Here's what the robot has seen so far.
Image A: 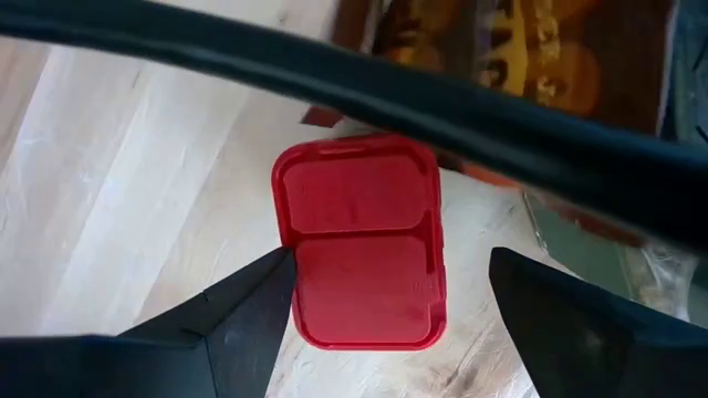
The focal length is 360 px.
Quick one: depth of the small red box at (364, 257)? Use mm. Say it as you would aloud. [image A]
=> one hundred eight millimetres
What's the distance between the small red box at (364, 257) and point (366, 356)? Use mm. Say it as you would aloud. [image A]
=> one hundred twenty-five millimetres
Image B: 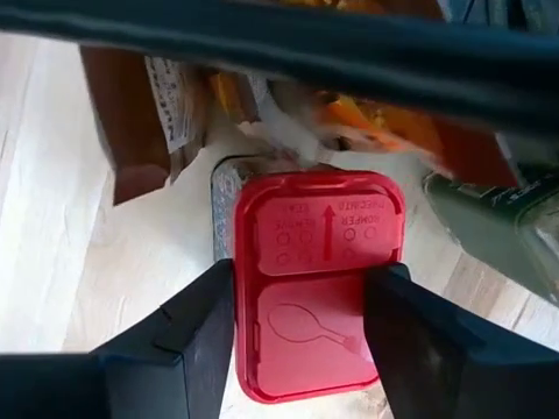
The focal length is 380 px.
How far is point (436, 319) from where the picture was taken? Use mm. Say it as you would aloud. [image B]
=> seventy millimetres
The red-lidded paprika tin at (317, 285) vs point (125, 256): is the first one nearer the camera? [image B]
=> yes
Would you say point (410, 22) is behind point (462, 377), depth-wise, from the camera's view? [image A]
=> no
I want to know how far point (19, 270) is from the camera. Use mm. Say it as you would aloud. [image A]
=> one hundred eighty-nine millimetres
